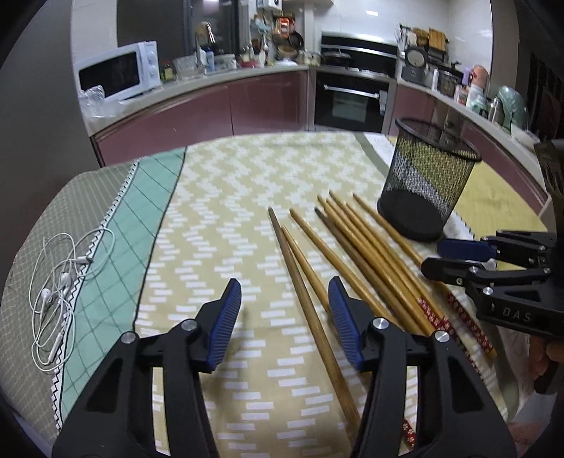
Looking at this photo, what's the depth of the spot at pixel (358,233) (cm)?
18.7 centimetres
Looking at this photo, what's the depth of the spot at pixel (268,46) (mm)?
1846 millimetres
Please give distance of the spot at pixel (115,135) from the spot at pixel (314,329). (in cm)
74.3 centimetres
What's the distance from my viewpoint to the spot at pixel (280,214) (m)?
0.212 metres
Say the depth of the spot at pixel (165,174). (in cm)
26.5 centimetres
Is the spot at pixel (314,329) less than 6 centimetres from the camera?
No
